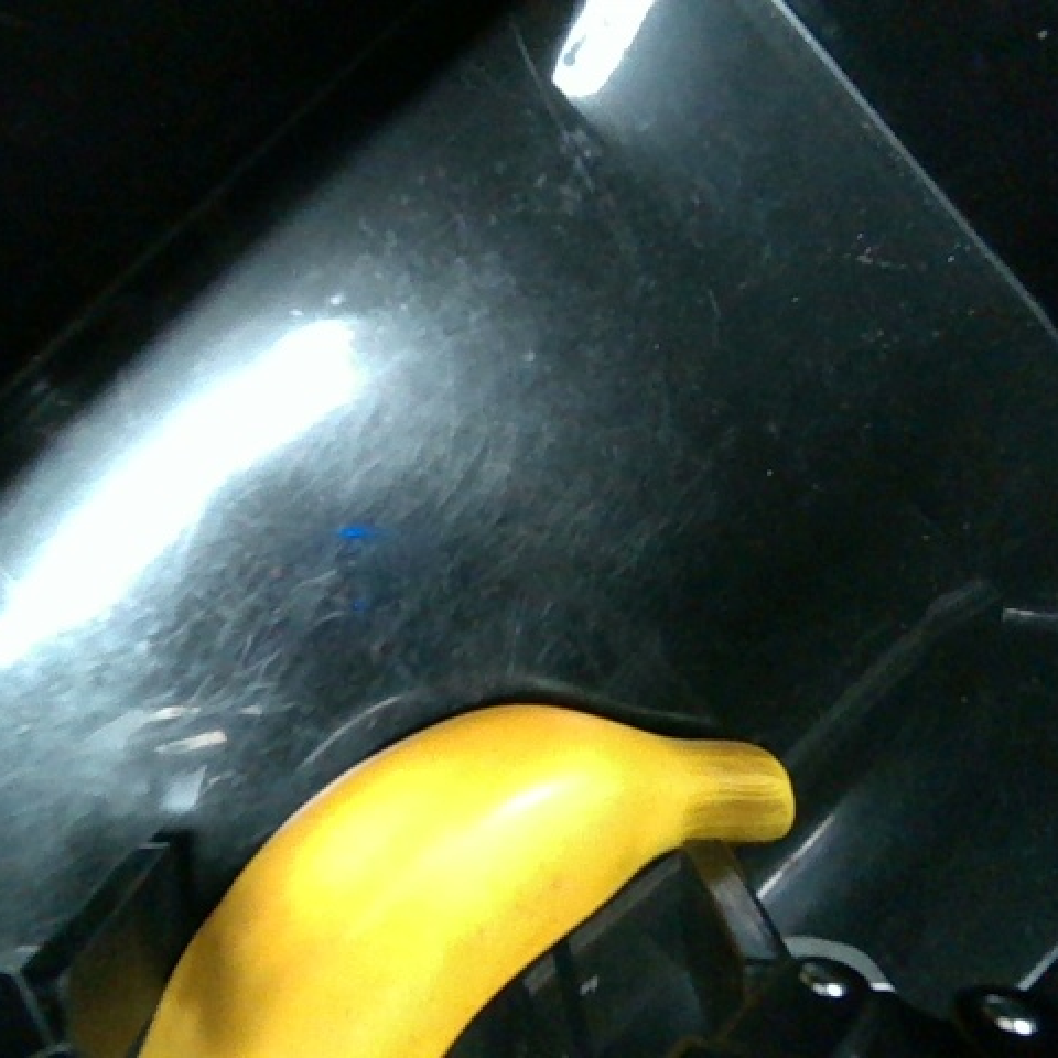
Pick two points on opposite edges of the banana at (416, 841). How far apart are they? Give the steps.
Physical size ≈ 4.2 cm
Endpoints: (364, 761), (506, 979)
Size in the image = sqrt((506 - 364)^2 + (979 - 761)^2) = 260 px
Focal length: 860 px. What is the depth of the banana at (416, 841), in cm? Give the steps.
Depth = focal length * physical size / size in the image = 860 * 4.2 / 260 = 13.9 cm
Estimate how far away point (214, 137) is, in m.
0.138
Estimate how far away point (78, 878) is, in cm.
14.8
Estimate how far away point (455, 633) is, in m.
0.154
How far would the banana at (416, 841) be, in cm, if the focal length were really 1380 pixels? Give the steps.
Depth = focal length * physical size / size in the image = 1380 * 4.2 / 260 = 22.3 cm
